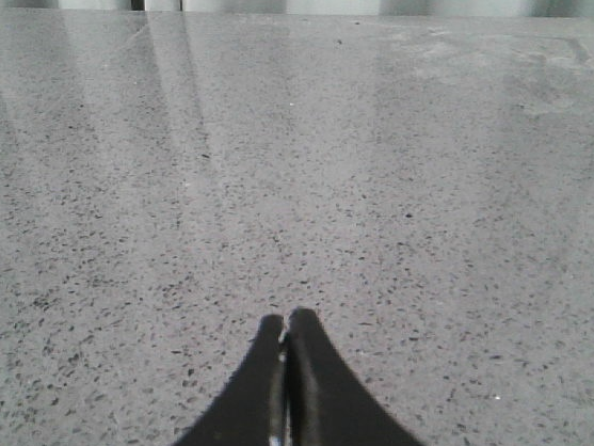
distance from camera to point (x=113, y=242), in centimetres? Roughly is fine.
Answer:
24 cm
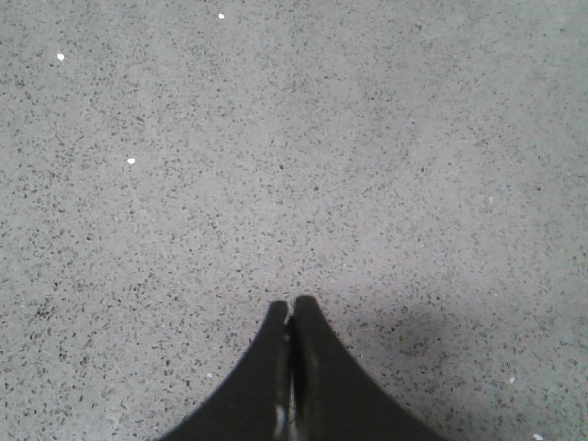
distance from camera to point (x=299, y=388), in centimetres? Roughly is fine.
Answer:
10 cm
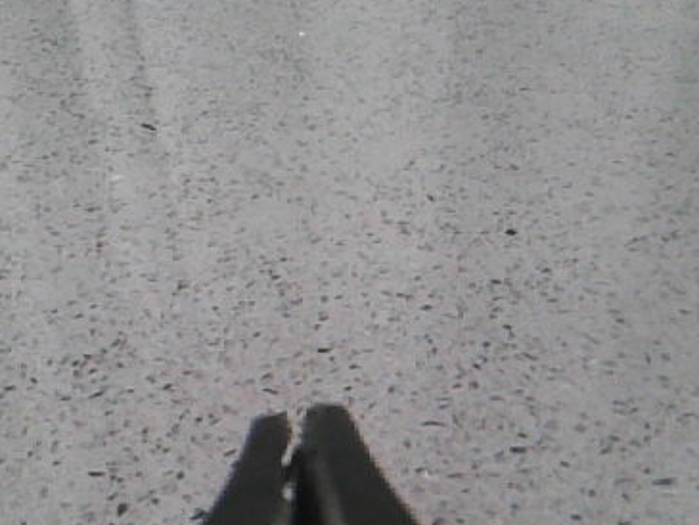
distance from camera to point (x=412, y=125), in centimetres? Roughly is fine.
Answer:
32 cm
